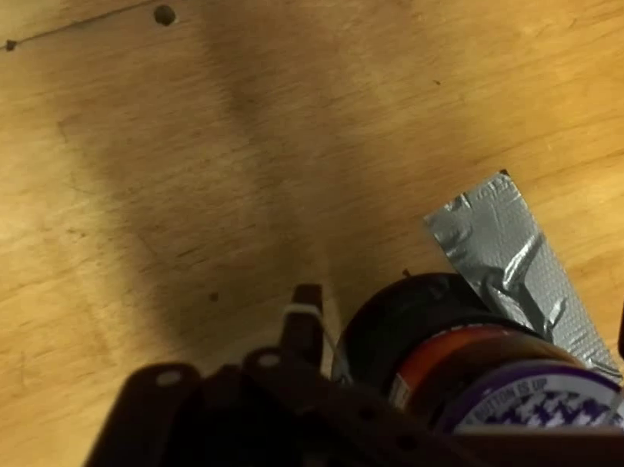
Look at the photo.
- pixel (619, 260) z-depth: 27.1 centimeters.
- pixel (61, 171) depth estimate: 26.6 centimeters.
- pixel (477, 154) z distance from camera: 26.8 centimeters.
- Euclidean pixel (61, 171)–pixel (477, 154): 19.2 centimeters.
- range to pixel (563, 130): 26.7 centimeters.
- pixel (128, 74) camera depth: 26.4 centimeters.
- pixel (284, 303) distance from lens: 27.0 centimeters.
